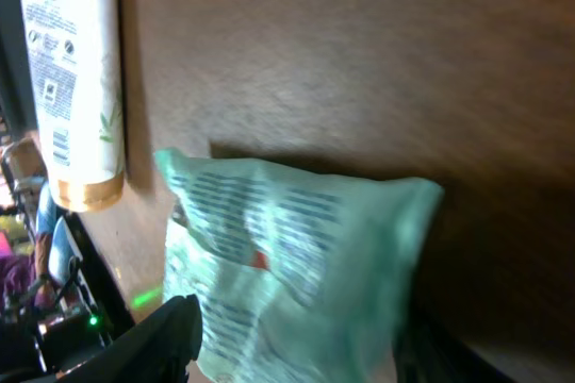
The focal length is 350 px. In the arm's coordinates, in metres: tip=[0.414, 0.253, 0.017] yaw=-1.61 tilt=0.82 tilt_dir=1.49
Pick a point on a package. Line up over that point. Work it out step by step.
Package: pixel (295, 240)
Spot straight below the gripper: (288, 317)
Gap right in the image: about 0.003 m
Gap up in the image: about 0.026 m
Image right, in the arm's axes = (cos(yaw), sin(yaw)) = (cos(-1.61), sin(-1.61)) = (-0.039, -0.999)
Image up, in the arm's axes = (-sin(yaw), cos(yaw)) = (0.999, -0.039)
Move = gap right * image right + gap up * image up = 0.003 * (-0.039, -0.999) + 0.026 * (0.999, -0.039) = (0.026, -0.004) m
New position = tip + move = (0.414, 0.253) + (0.026, -0.004) = (0.440, 0.249) m
Distance to move = sqrt(0.026^2 + (-0.004)^2) = 0.026 m
Lined up to begin with (within 0.02 m)? 0.026 >= 0.02, so no
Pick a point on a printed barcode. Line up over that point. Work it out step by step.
Printed barcode: pixel (61, 133)
Spot straight below the gripper: (288, 317)
Gap right in the image: about -0.194 m
Gap up in the image: about 0.020 m
Image right, in the arm's axes = (cos(yaw), sin(yaw)) = (cos(-1.61), sin(-1.61)) = (-0.039, -0.999)
Image up, in the arm's axes = (-sin(yaw), cos(yaw)) = (0.999, -0.039)
Move = gap right * image right + gap up * image up = -0.194 * (-0.039, -0.999) + 0.020 * (0.999, -0.039) = (0.028, 0.193) m
New position = tip + move = (0.414, 0.253) + (0.028, 0.193) = (0.442, 0.446) m
Distance to move = sqrt(0.028^2 + 0.193^2) = 0.195 m
Lined up to begin with (within 0.02 m)? 0.195 >= 0.02, so no
